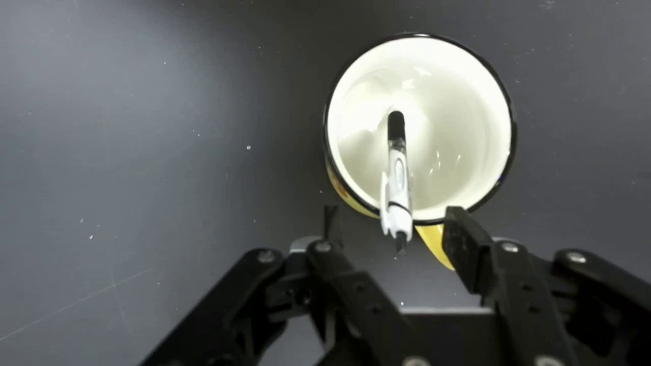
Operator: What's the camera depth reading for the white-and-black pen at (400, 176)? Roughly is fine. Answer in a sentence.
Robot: The picture puts the white-and-black pen at (400, 176) at a depth of 17 centimeters.
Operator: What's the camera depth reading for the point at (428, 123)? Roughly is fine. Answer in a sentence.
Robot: The picture puts the point at (428, 123) at a depth of 19 centimeters.
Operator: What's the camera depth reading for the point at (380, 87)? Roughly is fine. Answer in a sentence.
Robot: The picture puts the point at (380, 87) at a depth of 19 centimeters.
